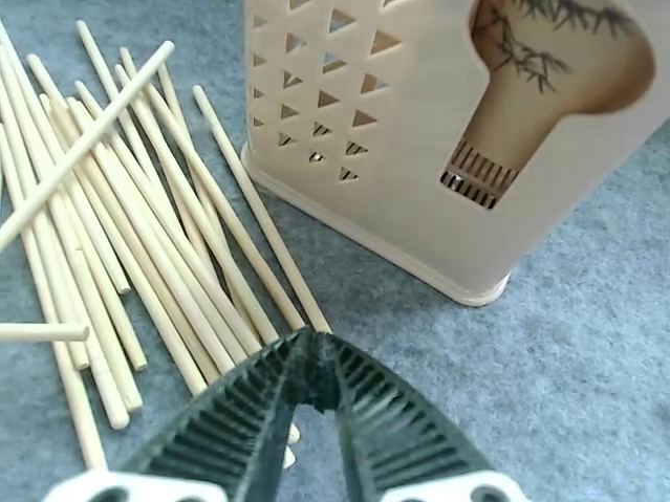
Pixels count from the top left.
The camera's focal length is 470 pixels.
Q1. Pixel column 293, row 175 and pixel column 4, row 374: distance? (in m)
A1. ~0.133 m

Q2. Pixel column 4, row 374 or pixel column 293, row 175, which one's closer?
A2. pixel column 4, row 374

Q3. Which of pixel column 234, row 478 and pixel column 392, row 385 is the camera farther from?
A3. pixel column 392, row 385

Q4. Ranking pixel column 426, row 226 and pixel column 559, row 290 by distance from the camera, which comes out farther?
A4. pixel column 559, row 290

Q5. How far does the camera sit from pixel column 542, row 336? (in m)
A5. ~0.213 m

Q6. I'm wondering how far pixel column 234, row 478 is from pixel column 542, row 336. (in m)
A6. ~0.175 m

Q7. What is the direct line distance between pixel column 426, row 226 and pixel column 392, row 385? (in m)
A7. ~0.103 m

